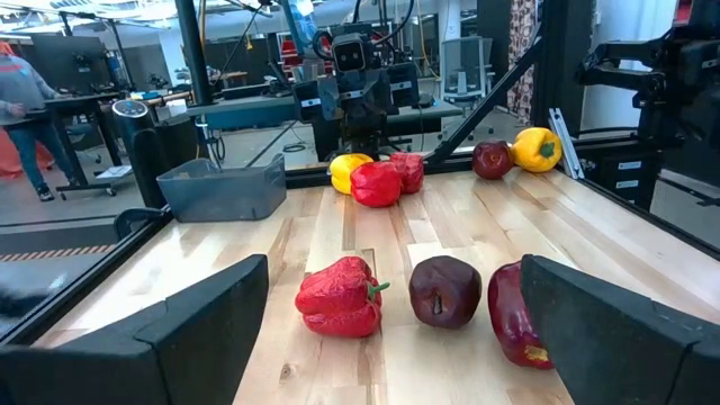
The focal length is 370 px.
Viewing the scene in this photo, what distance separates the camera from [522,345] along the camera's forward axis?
26.1 cm

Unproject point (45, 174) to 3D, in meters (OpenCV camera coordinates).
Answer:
(-3.665, -0.365, 4.158)

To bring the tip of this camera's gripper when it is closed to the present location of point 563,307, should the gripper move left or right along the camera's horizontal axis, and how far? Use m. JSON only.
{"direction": "right", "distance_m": 0.037}

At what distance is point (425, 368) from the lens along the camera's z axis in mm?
294

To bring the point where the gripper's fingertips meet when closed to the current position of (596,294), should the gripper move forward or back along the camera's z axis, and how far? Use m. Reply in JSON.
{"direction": "back", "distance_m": 0.032}

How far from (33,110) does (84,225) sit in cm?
127.2

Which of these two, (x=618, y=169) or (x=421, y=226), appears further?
(x=618, y=169)

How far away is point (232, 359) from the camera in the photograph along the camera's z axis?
0.083m

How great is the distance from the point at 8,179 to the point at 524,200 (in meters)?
5.916

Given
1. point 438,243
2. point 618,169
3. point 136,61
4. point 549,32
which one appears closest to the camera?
point 438,243

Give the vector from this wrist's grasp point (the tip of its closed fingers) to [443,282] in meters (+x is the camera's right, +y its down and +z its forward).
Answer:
(0.058, 0.045, 0.198)

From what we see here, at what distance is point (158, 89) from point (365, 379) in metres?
5.013

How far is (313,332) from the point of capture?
346mm

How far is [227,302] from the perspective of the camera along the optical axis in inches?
3.16

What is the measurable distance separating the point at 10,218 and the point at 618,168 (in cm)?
434.5

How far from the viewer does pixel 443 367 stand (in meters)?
0.293

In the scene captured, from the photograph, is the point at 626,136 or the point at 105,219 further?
the point at 105,219

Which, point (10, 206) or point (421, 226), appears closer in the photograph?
point (421, 226)

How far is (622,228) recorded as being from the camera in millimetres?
464

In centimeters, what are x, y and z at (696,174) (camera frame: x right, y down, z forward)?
(233.0, -22.1, 251.4)

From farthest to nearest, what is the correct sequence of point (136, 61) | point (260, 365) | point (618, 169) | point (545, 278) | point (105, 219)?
point (136, 61) > point (105, 219) > point (618, 169) > point (260, 365) > point (545, 278)

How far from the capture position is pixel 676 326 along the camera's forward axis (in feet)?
0.206

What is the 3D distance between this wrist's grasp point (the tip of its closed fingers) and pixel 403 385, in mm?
210

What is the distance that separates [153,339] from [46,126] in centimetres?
443.7

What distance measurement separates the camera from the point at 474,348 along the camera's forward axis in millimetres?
308

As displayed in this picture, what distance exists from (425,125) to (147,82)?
4.321 meters

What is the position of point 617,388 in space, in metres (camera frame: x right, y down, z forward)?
(0.050, 0.036, 0.071)
